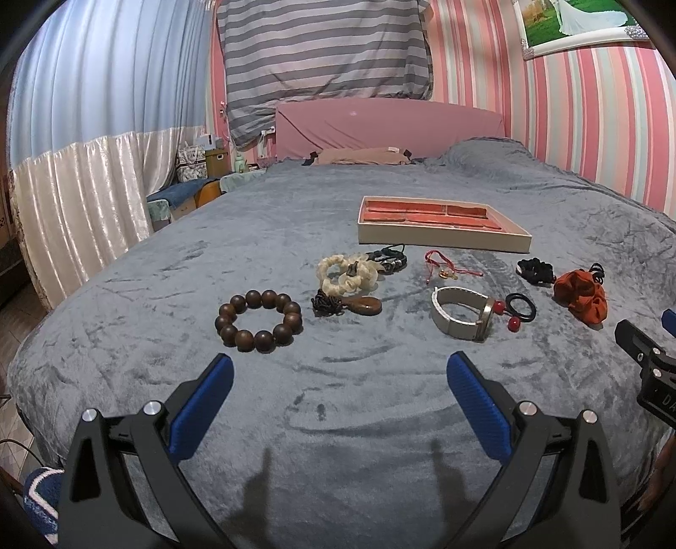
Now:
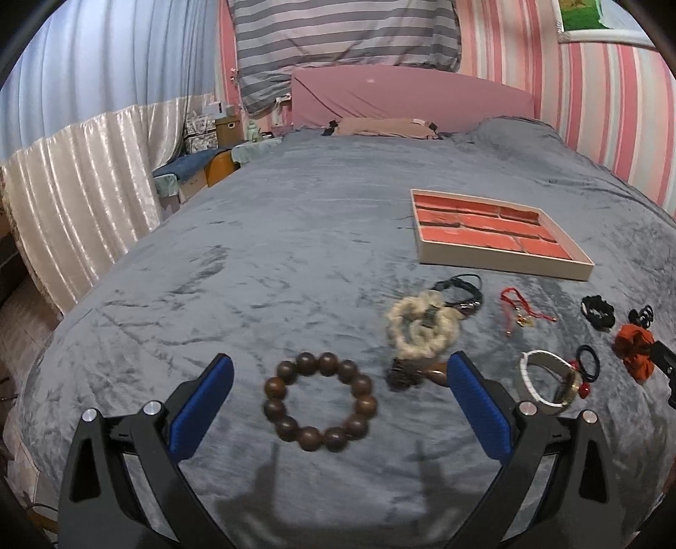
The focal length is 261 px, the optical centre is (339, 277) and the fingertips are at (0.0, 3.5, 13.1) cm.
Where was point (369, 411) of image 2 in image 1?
[294, 324]
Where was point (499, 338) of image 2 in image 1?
[419, 285]
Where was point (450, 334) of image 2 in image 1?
[368, 277]
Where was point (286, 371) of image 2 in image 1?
[237, 301]
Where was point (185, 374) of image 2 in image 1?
[164, 313]
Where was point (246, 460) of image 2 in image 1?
[196, 359]
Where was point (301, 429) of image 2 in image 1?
[238, 331]
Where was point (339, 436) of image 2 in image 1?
[265, 336]
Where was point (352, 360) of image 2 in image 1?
[288, 295]
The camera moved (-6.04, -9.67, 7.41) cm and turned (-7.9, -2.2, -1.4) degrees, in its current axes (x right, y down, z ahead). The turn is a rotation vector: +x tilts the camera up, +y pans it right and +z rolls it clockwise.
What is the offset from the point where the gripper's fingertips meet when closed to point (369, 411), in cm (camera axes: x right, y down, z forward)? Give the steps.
Match in image 1: (294, 324)
Lens distortion: too large to triangulate
Depth ≈ 18.6 cm
Right of the camera ≈ 2.4 cm
Down from the camera ≈ 10.7 cm
Offset = (right, down, depth) − fingertips = (2.4, 10.7, 18.6) − (0.0, 3.5, 13.1) = (2.4, 7.2, 5.5) cm
Between the fingers? no
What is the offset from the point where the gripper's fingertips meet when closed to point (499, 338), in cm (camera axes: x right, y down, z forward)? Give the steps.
Match in image 1: (419, 285)
Lens distortion: too large to triangulate
Depth ≈ 23.8 cm
Right of the camera ≈ 17.4 cm
Down from the camera ≈ 6.7 cm
Offset = (right, down, depth) − fingertips = (17.4, 6.7, 23.8) − (0.0, 3.5, 13.1) = (17.4, 3.2, 10.7) cm
Between the fingers? no
